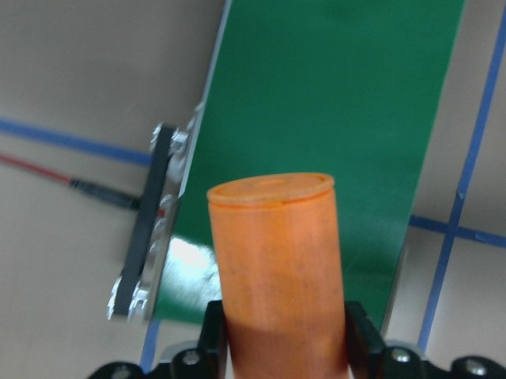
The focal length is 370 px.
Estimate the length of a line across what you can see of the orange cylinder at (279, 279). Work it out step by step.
Actual size ≈ 4.3 cm
Edge pixels: (221, 285), (341, 273)
Apparent size = √((341 - 221)² + (285 - 273)²) = 121 px
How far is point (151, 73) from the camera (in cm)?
28.3
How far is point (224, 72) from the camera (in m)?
0.22
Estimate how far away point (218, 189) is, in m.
0.14
